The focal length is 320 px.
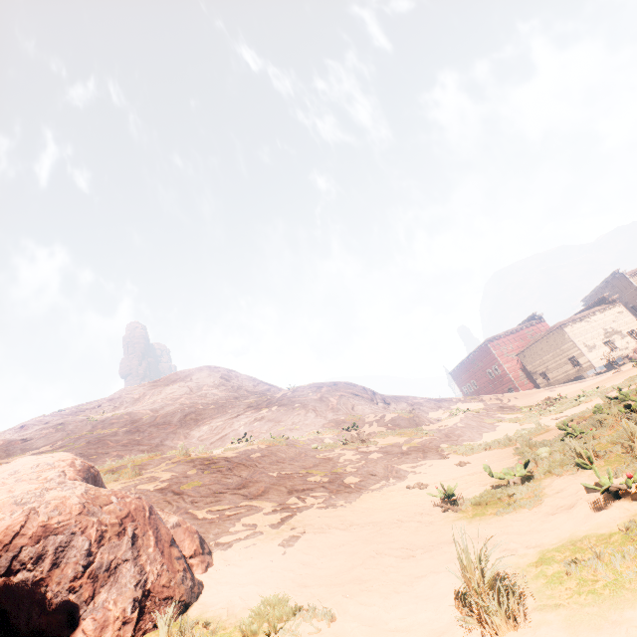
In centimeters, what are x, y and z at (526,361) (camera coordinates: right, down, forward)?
(3180, 664, 4881)

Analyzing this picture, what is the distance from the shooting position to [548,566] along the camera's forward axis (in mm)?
2676

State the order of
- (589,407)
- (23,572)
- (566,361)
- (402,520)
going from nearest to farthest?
1. (23,572)
2. (402,520)
3. (589,407)
4. (566,361)

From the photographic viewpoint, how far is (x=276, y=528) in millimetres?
6340

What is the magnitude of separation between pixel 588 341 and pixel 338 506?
47.1m

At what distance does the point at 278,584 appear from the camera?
4145 millimetres

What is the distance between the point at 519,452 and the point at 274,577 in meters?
7.29

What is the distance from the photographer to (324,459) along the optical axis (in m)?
12.0

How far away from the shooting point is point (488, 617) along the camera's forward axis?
2.22 metres

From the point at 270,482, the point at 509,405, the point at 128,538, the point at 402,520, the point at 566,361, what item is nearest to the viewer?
the point at 128,538

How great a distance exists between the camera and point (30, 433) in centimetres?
2533

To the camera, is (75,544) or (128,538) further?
(128,538)

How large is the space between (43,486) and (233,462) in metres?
6.75

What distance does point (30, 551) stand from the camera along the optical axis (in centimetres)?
347

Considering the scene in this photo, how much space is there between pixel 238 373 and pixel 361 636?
145 feet

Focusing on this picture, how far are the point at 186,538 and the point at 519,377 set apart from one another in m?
56.3

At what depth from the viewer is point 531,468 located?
6.27 meters

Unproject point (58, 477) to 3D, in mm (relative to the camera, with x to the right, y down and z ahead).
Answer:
(-3639, 2220, 4453)

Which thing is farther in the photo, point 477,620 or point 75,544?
point 75,544

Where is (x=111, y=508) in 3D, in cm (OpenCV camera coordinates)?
(-274, 251, 422)

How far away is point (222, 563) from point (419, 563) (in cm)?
315

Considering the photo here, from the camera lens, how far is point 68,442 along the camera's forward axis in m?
21.5

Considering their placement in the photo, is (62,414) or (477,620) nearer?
(477,620)
